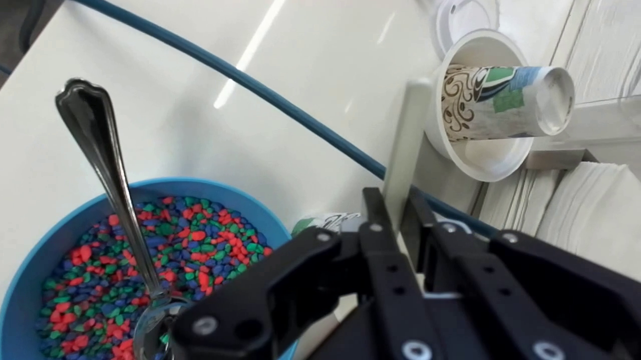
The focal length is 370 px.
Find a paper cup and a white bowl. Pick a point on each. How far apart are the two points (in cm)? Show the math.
Paper cup: at (504, 103), depth ≈ 33.2 cm
White bowl: at (488, 159), depth ≈ 41.5 cm
Difference across the image ≈ 5.1 cm
Depth difference = 41.5 - 33.2 = 8.3 cm
Distance = √(difference across the image² + depth difference²) = √(5.1² + 8.3²) = 9.7 cm
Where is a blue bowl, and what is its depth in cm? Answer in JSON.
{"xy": [23, 303], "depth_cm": 19.8}
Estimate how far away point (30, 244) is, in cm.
24.5
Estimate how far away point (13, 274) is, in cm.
24.1
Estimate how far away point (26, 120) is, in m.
0.243
